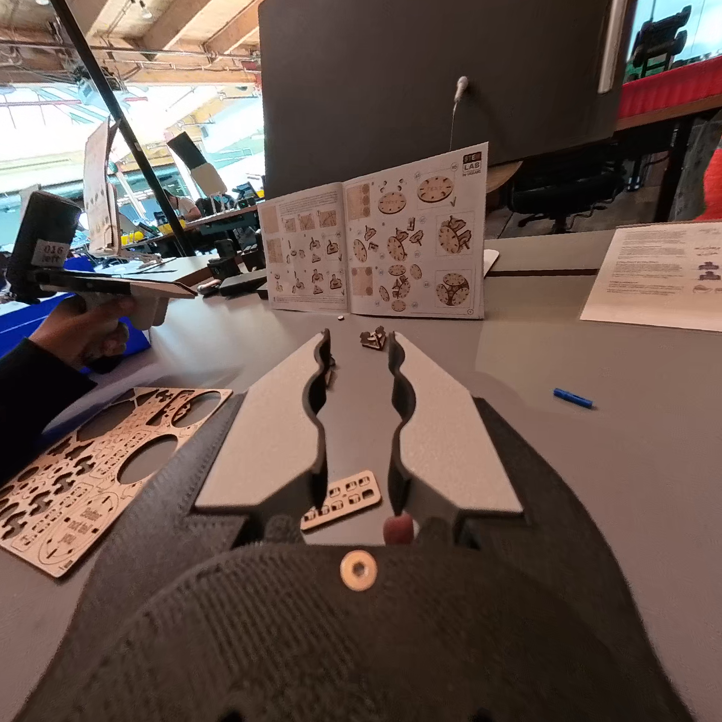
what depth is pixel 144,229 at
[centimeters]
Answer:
400.1 cm.
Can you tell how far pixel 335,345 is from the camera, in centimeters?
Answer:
37.4 cm.
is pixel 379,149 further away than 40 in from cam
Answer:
No.
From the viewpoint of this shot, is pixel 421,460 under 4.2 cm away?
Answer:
No.
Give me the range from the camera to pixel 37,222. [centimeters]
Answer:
32.8 cm.
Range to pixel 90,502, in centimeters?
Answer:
24.7 cm.
